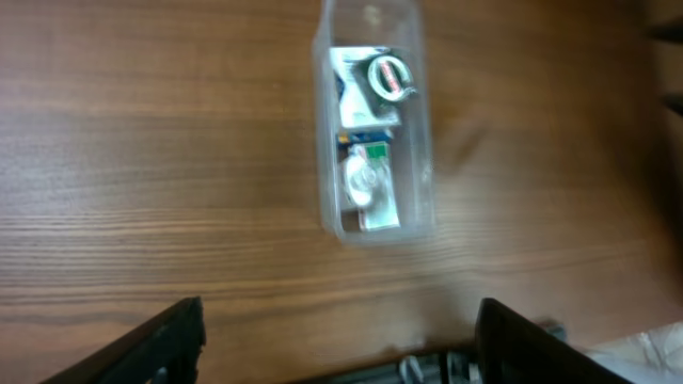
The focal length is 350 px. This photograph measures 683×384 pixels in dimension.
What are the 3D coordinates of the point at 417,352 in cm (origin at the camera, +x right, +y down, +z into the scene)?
(11.1, 23.6, 50.9)

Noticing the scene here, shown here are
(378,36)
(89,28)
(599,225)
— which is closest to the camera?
(89,28)

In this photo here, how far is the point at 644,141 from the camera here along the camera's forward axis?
0.720 meters

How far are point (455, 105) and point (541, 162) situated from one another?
20.0 cm

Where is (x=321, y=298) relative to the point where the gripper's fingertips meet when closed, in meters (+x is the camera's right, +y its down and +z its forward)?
(-0.028, 0.111, 0.381)

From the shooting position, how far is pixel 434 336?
1.708ft

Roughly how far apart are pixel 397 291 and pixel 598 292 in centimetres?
41.0

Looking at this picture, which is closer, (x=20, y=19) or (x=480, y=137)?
(x=20, y=19)

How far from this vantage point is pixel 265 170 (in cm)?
47.3

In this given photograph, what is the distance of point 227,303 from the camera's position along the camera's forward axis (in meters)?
0.439

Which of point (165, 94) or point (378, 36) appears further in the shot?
point (378, 36)

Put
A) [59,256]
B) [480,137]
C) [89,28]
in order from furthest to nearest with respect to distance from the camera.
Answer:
[480,137] → [89,28] → [59,256]

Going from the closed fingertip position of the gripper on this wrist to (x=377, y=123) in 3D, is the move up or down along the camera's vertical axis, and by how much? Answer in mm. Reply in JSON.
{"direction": "up", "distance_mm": 125}

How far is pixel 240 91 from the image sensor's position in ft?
1.558

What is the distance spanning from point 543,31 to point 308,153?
539 millimetres

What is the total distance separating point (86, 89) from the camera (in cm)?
41.8

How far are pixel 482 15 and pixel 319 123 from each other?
383 millimetres

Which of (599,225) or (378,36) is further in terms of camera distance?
(599,225)

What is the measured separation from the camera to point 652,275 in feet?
2.234

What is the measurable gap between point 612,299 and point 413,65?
0.580 metres

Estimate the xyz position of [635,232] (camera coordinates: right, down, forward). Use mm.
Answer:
(582, 77, 681)

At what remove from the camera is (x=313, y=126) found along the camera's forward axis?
501 mm

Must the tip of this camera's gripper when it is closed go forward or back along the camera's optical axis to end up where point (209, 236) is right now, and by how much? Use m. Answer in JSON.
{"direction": "forward", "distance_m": 0.346}

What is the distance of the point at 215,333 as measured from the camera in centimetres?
43.0

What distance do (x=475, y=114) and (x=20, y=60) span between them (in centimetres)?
63.4

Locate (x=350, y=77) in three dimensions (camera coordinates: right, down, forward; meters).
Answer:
(0.010, -0.149, 0.445)

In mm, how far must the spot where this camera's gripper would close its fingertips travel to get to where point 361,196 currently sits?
329
